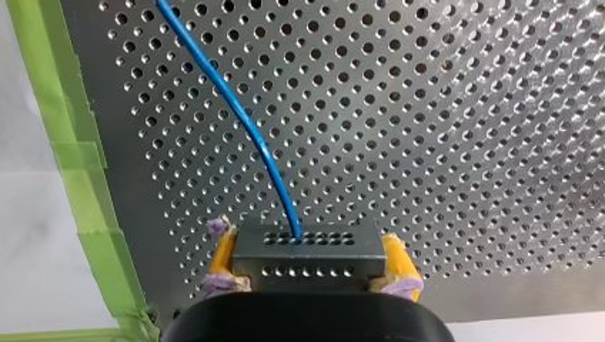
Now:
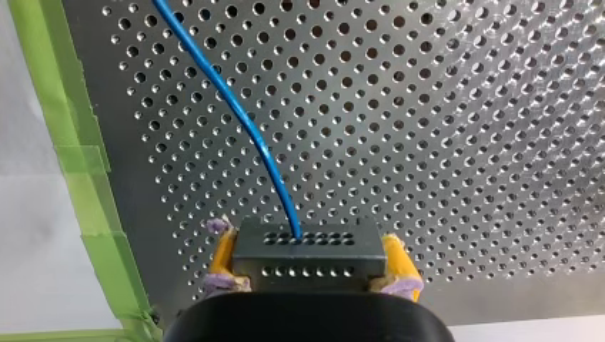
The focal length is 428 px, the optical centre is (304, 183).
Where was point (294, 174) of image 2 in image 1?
[291, 170]
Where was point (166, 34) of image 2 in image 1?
[163, 29]
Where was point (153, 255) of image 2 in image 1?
[150, 253]
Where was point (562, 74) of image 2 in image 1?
[557, 69]
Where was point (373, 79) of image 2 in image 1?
[369, 74]
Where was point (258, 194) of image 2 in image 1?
[255, 190]
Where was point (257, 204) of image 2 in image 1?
[254, 200]
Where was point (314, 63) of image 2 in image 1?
[310, 58]
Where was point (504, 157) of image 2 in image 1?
[500, 152]
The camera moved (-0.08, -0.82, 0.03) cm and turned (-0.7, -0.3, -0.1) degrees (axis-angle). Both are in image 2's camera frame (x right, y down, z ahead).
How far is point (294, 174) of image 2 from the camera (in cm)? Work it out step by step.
Match in image 1: (291, 170)
Lens distortion: small
With the camera's turn undone = (291, 170) rotated by (0.7, 0.3, 0.1) degrees = (293, 165)
Shift in y = 165 - 174 = -9 px, too small to triangulate
Estimated depth ≈ 37.8 cm
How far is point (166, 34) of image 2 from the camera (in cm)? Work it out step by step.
Match in image 1: (163, 29)
Lens distortion: small
With the camera's turn undone = (163, 29) rotated by (0.7, 0.3, 0.1) degrees = (165, 23)
Shift in y = 23 - 34 = -11 px
Pixels from centre = 23 - 183 = -160 px
Depth = (focal length * move down - pixels from centre * move ahead) / shift = (428 * (-0.82) - (-160) * 0.03) / (-11) = (-350.96 - (-4.8)) / (-11) = -346.16 / (-11) = 31.5 cm
